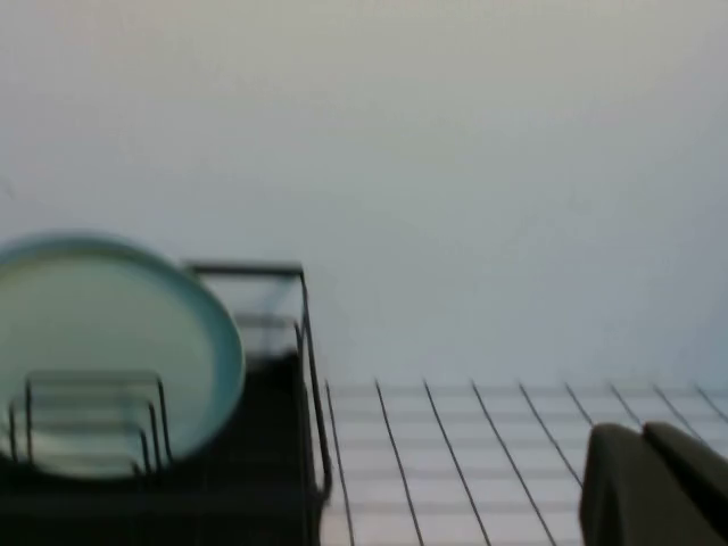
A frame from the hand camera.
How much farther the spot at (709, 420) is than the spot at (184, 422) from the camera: 15.7 centimeters.
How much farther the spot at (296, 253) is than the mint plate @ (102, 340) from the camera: 8.4 centimeters.
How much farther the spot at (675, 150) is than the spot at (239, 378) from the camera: 8.3 centimeters.
